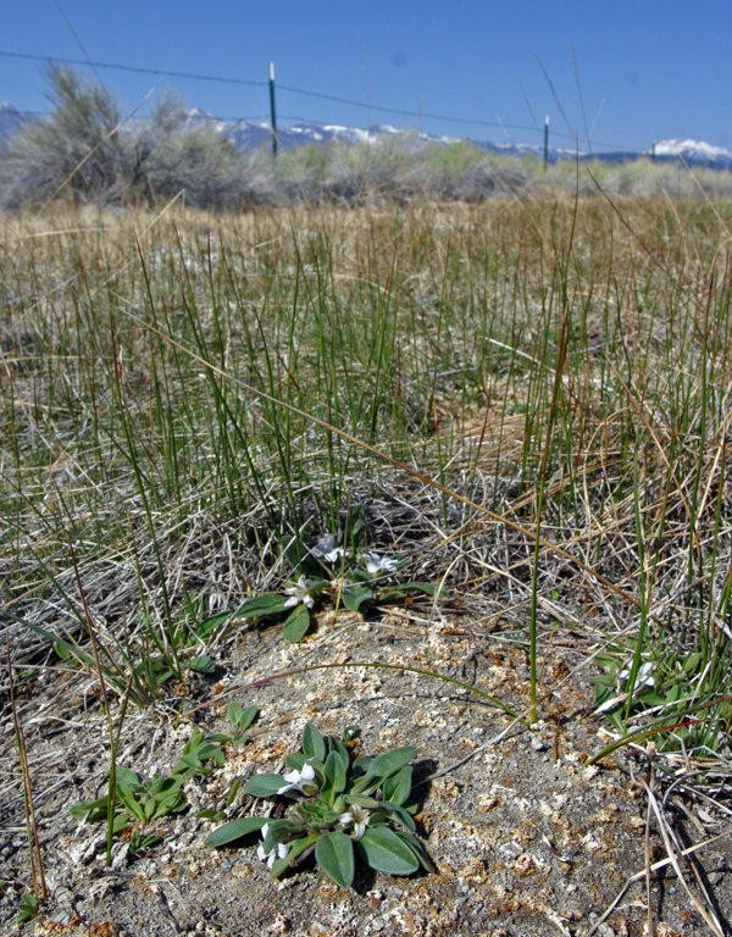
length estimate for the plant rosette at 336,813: 9.2 centimeters
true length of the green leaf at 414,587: 3.8 centimeters
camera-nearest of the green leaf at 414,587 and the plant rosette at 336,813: The plant rosette
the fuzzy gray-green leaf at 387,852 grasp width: 1.6 centimeters
